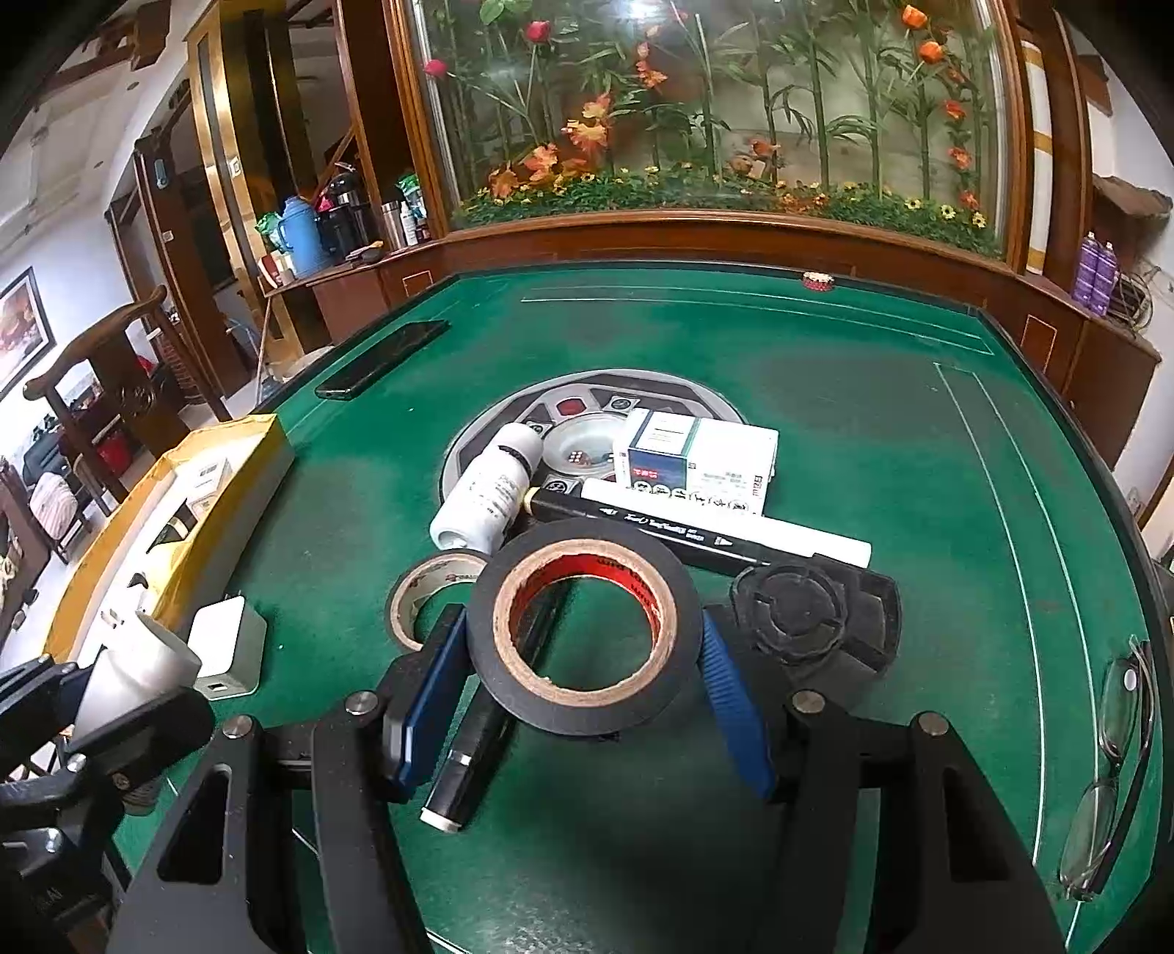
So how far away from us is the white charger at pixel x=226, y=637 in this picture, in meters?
Approximately 0.169 m.
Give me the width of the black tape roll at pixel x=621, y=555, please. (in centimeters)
Close to 6.0 cm.
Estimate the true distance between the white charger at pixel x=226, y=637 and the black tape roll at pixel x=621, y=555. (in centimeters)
The distance is about 20.8 cm.
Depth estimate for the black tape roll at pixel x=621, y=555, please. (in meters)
It's 0.124 m away.
